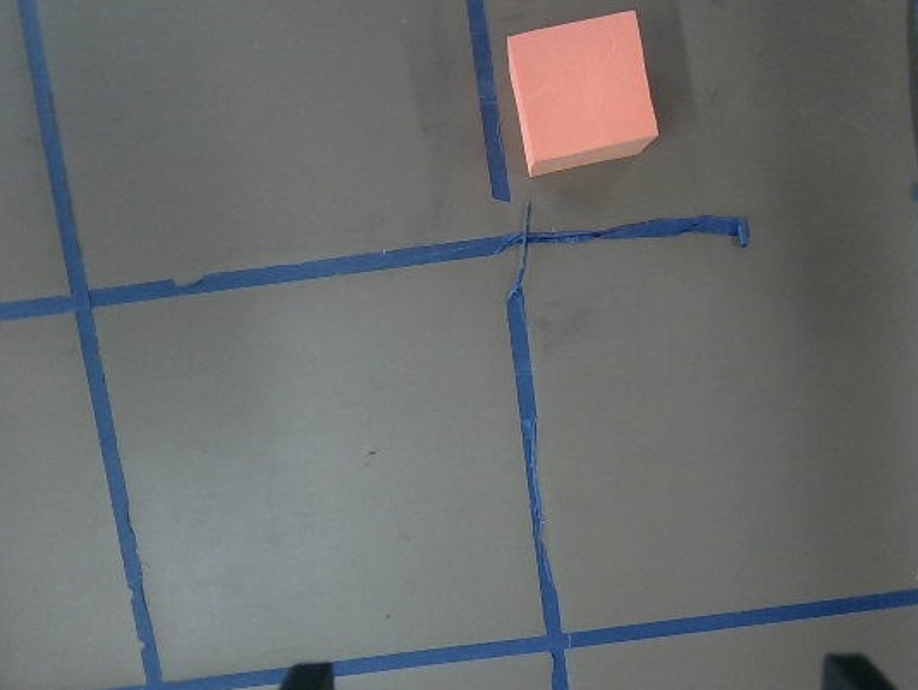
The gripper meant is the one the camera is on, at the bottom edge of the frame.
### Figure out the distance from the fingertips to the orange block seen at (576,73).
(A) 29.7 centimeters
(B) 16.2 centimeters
(A) 29.7 centimeters

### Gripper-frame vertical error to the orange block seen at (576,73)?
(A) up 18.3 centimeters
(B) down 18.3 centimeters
(A) up 18.3 centimeters

